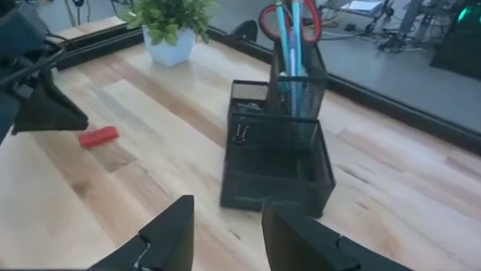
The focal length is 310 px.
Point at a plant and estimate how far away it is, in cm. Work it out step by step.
Pixel: (168, 8)
Opposite edges: (121, 13), (208, 13)
Span in pixels = 208 - 121 = 87 px
Real span ≈ 13.9 cm
Distance = focal length × real span / span in pixels = 310 × 13.9 / 87 = 49.5 cm
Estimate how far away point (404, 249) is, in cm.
29.2
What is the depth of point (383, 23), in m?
2.843
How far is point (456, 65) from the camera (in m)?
2.239
